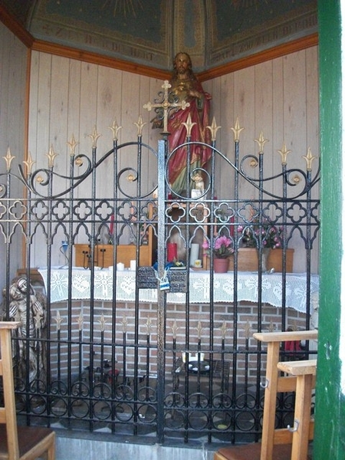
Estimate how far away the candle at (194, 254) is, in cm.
372.0
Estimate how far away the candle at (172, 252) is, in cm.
372.0
